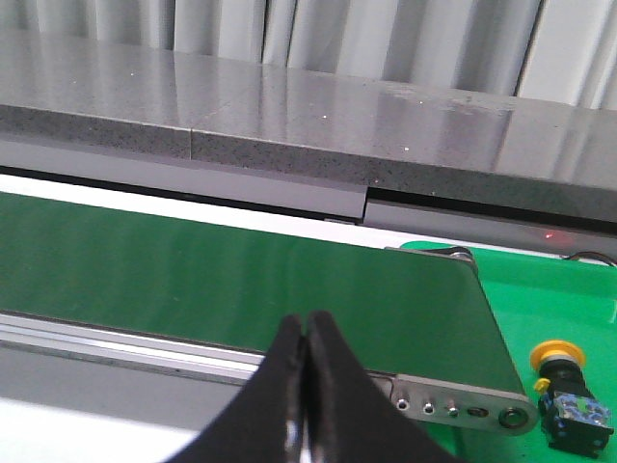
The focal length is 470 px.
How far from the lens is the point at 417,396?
267 mm

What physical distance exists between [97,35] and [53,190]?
73.3cm

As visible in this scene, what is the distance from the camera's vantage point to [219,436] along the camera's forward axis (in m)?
0.068

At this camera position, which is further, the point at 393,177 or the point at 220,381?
the point at 393,177

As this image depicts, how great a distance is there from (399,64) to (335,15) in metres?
0.187

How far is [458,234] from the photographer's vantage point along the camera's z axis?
23.68 inches

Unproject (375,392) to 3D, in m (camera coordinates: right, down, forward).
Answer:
(0.011, 0.028, 0.077)

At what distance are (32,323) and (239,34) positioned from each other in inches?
37.98

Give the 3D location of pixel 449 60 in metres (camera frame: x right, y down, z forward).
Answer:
(0.326, -0.362, 1.080)

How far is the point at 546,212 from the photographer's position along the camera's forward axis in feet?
1.918

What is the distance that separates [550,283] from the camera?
0.500m

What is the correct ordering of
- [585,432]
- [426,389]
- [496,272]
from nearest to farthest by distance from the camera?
[426,389]
[585,432]
[496,272]

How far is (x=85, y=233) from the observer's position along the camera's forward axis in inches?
14.74

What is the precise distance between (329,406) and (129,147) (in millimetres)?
562

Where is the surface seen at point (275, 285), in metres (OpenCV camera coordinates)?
(-0.021, 0.047, 0.339)

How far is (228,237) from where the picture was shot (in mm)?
394

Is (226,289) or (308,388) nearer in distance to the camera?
(308,388)

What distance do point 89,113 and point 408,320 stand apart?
45.9 centimetres

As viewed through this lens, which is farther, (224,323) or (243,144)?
(243,144)

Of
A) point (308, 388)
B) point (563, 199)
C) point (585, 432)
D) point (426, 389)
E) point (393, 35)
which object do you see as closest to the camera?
point (308, 388)

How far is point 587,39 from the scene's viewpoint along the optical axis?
1014 mm

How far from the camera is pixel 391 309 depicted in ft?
1.078

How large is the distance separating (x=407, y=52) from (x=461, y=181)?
0.677 m
